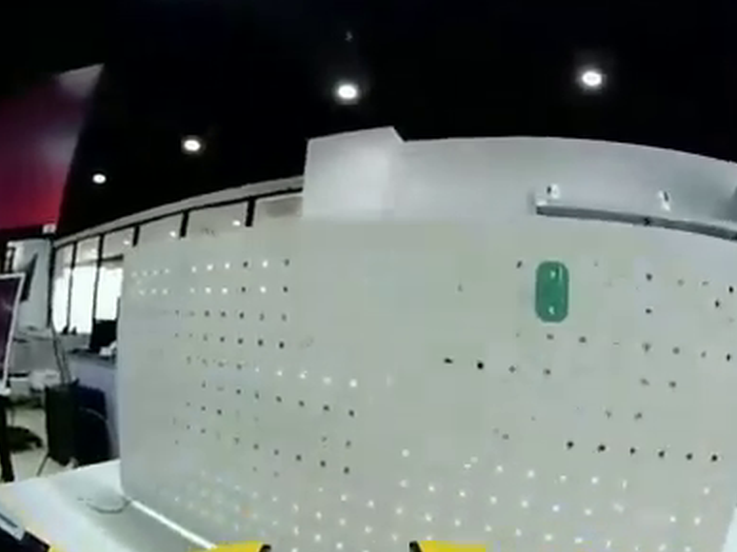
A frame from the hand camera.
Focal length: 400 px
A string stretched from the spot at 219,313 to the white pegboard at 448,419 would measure 254 mm.
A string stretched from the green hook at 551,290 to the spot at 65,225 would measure 7061 mm.
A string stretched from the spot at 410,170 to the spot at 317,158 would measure 718 mm.
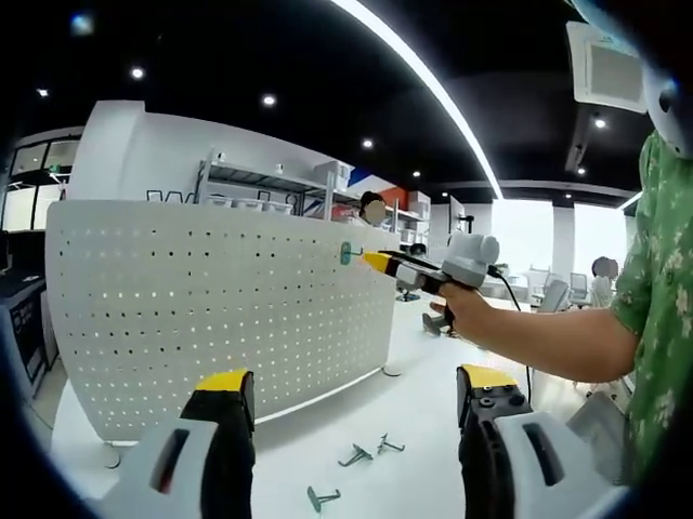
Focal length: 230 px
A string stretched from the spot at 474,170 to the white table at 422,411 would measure 4846 mm.
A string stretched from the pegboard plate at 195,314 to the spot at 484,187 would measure 5796 mm.
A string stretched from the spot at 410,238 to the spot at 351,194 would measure 1741 mm.
